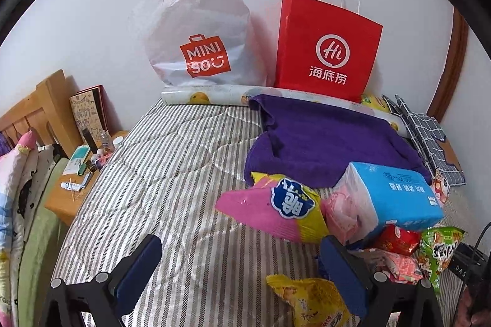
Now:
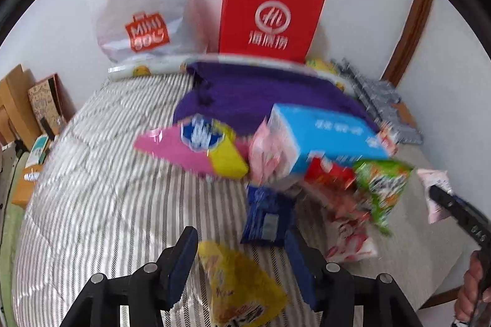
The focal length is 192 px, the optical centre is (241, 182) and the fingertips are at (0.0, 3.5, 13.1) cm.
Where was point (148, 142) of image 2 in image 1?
[233, 207]
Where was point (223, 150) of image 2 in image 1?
[312, 219]
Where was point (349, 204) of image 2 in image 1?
[410, 268]
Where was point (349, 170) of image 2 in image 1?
[414, 234]
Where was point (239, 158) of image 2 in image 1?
[324, 224]
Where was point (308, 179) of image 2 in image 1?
[379, 243]
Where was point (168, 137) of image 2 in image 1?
[255, 202]
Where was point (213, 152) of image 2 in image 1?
[302, 220]
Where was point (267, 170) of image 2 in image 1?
[346, 236]
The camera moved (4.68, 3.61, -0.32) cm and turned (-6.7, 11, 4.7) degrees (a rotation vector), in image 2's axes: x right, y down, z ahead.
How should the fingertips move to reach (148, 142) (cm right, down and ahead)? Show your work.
Same point in image 1: (233, 207)
Lens distortion: too large to triangulate
Depth by eye ≈ 14.8 cm
Right of the camera ≈ -8.0 cm
Down from the camera ≈ -3.4 cm
From the fingertips = (right, down, depth) − fingertips = (-8.0, -3.4, 14.8) − (0.0, 3.5, 13.1) = (-8.0, -6.9, 1.7) cm
Between the fingers? no
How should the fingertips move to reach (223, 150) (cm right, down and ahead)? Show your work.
Same point in image 1: (312, 219)
Lens distortion: too large to triangulate
Depth by eye ≈ 16.4 cm
Right of the camera = (x − centre x) × depth / focal length = (223 − 241) × 16.4 / 192 = -1.5 cm
Down from the camera = (y − centre y) × depth / focal length = (150 − 182) × 16.4 / 192 = -2.7 cm
From the fingertips = (right, down, depth) − fingertips = (-1.5, -2.7, 16.4) − (0.0, 3.5, 13.1) = (-1.5, -6.2, 3.3) cm
Between the fingers? no
